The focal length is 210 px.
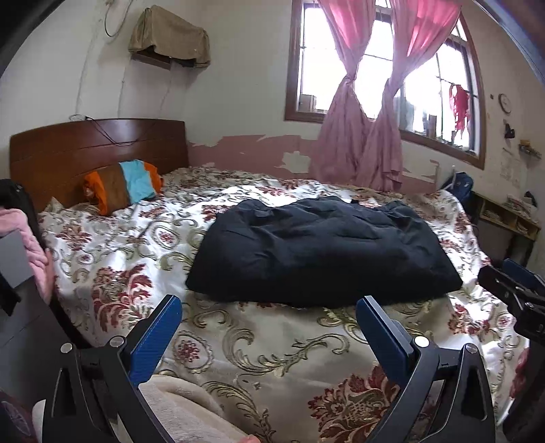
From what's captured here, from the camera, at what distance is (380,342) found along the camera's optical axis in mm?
73

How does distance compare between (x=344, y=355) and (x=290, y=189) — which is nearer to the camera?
(x=344, y=355)

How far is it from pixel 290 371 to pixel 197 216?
1.554ft

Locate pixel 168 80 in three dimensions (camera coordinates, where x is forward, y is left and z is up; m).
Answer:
(1.199, 0.814, 1.273)

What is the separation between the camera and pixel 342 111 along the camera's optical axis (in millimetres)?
1217

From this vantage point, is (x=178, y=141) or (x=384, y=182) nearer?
(x=384, y=182)

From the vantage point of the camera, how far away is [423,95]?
1010 mm

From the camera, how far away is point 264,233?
1.314 ft

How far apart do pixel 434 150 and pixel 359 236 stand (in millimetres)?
1487

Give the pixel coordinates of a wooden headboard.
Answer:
(95, 147)

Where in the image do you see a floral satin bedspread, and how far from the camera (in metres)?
(273, 347), 0.267 metres

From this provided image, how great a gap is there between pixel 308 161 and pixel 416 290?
53.00 inches

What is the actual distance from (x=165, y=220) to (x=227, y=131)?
128.5 cm

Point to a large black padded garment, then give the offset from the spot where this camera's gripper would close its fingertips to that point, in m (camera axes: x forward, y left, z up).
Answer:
(323, 252), offset (0.206, -0.089, 0.011)

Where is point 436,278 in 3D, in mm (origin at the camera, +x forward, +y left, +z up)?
(291, -306, -74)

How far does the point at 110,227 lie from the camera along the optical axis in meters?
0.644

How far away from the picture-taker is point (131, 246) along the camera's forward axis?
448 millimetres

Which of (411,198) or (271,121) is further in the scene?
(271,121)

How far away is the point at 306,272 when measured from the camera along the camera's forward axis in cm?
32.7

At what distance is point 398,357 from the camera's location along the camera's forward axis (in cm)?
5.8
